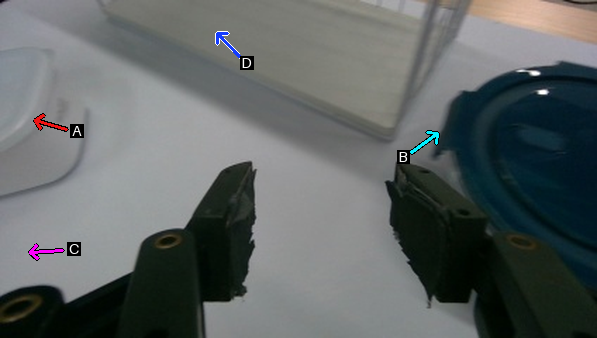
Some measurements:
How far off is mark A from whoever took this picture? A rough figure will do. about 23 centimetres
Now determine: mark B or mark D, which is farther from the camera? mark D
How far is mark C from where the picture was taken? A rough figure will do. about 23 centimetres
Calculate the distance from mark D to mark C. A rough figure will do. about 27 centimetres
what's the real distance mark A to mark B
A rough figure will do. about 32 centimetres
